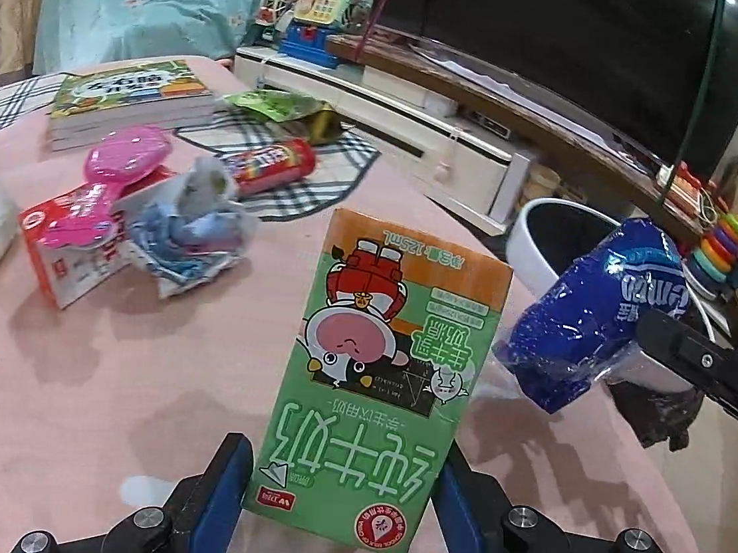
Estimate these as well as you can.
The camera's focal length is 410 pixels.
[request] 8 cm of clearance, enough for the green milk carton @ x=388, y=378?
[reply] Yes.
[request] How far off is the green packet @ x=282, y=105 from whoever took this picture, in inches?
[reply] Approximately 13.1 in.
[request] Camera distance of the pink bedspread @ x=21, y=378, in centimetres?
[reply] Approximately 14.6 cm.
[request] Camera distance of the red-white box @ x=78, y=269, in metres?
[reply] Approximately 0.175 m.
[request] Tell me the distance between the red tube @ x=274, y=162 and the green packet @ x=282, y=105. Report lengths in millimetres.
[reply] Approximately 121 mm.
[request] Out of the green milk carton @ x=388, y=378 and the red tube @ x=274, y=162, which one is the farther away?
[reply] The red tube.
